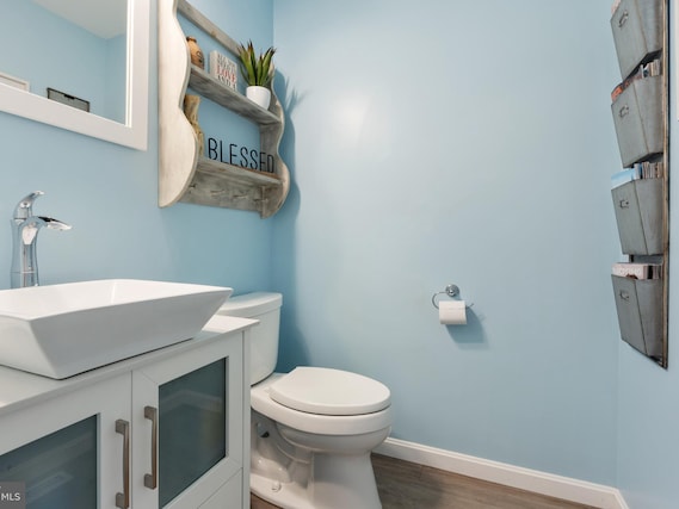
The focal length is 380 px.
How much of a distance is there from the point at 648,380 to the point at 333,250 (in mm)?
1317

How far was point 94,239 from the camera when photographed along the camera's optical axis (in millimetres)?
1144

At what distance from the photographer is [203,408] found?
3.14ft

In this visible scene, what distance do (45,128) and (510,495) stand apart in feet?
6.95

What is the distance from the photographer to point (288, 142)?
2049mm

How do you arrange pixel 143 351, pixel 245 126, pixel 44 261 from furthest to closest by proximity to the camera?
pixel 245 126 > pixel 44 261 > pixel 143 351

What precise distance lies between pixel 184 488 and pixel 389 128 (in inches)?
64.0

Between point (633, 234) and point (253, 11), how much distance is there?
194 cm

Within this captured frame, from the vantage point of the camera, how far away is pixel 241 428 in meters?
1.08

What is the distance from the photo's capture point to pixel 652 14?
1125 mm

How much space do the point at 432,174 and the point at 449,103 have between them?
12.8 inches

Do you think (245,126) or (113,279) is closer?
(113,279)

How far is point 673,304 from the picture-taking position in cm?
109

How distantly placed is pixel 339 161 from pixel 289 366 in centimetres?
115

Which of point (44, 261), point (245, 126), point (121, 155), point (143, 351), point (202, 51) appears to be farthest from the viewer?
point (245, 126)

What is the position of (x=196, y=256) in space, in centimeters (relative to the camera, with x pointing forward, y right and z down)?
(154, -60, 1)

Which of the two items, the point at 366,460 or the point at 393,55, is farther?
the point at 393,55

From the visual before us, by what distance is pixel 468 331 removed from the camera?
1713 millimetres

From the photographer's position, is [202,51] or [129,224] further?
[202,51]

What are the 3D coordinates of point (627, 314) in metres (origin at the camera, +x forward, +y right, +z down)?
(1.30, 0.97, 0.20)

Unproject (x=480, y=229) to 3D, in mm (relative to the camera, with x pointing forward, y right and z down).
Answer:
(1690, 621, -111)

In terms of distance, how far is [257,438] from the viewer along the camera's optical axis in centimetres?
165

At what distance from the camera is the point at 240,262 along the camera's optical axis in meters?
1.84
